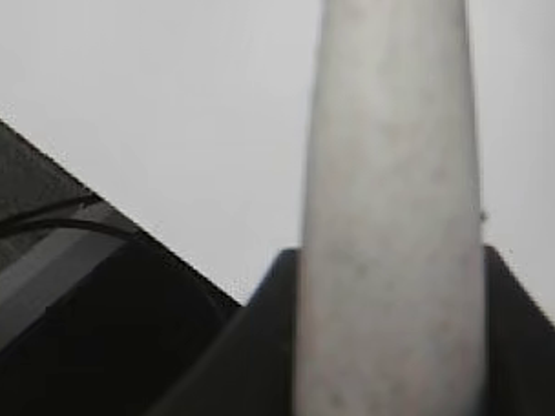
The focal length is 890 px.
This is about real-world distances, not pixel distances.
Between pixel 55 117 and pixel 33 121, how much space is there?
11 mm

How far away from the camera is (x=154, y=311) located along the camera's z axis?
797mm

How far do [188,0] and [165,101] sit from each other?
0.046 metres

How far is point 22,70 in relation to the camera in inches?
16.84

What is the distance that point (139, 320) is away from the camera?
0.788 meters

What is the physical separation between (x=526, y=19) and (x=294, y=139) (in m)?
0.111

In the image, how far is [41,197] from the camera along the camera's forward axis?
127.6 cm

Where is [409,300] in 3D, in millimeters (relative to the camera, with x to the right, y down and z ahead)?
(13, 9, 87)

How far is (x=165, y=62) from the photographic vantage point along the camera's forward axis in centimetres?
40.5

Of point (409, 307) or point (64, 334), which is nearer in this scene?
point (409, 307)

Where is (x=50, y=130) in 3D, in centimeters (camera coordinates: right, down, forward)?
(-10.2, -3.6, 42.6)

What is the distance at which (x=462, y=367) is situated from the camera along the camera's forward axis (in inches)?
3.51

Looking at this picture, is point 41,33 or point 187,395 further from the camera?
point 41,33

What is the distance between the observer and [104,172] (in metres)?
0.419

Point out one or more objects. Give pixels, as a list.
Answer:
- handle [387, 88]

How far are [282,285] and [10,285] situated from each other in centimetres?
85.9

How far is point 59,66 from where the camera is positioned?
42.1 cm

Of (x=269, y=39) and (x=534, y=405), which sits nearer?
(x=534, y=405)
